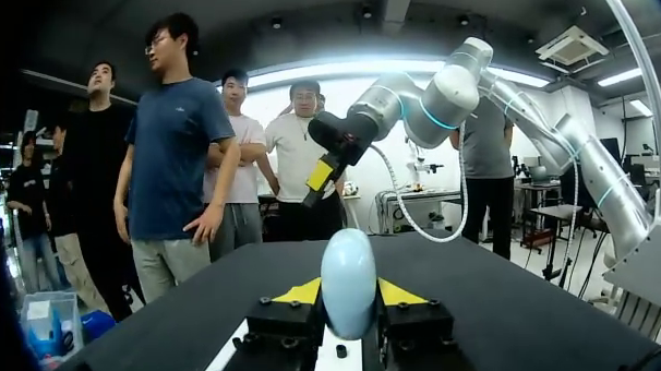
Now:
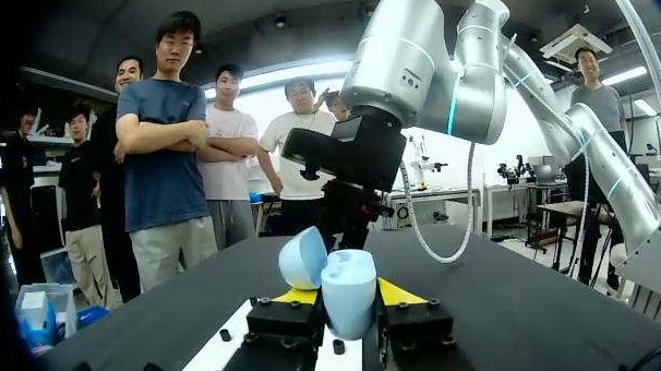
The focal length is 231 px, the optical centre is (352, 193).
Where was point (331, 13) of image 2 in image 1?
[328, 14]
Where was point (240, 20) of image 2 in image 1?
[237, 21]
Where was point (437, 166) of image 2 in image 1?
[433, 167]
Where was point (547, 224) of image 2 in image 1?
[541, 224]
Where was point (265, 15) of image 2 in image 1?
[262, 16]
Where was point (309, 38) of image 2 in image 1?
[306, 39]
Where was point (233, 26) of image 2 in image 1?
[231, 27]
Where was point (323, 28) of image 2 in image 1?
[320, 30]
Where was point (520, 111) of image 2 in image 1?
hidden
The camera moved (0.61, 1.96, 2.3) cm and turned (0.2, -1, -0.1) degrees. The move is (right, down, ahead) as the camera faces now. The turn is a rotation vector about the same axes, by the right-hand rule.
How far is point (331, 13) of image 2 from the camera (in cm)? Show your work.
Match in image 1: (328, 14)
Lens distortion: too large to triangulate
Depth by eye ≈ 251.1 cm
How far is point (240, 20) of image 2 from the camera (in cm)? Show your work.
Match in image 1: (237, 21)
Lens distortion: too large to triangulate
Depth by eye ≈ 231.1 cm
